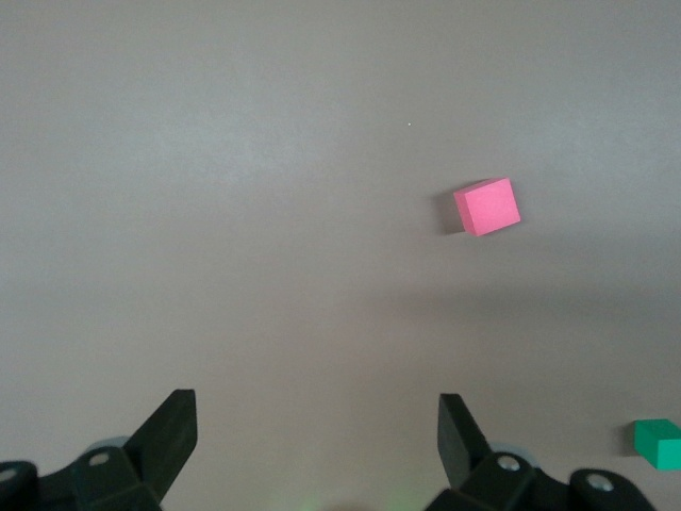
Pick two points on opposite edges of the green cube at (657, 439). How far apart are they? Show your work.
Physical size ≈ 7.1 cm
Endpoints: (657, 419), (657, 468)
Apparent size = 468 − 419 = 49 px
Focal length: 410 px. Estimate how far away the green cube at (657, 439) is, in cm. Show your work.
Depth = focal length × physical size / apparent size = 410 × 7.1 / 49 = 59.4 cm
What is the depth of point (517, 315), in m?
0.613
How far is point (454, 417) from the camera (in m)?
0.130
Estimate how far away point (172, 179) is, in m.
0.592
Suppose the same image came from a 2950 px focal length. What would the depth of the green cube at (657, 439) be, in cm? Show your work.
Depth = focal length × physical size / apparent size = 2950 × 7.1 / 49 = 427.4 cm
